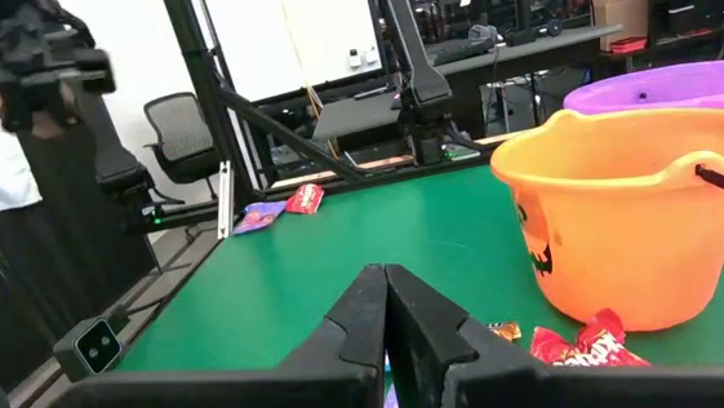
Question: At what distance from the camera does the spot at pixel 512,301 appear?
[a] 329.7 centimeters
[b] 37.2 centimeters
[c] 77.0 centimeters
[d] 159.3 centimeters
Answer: b

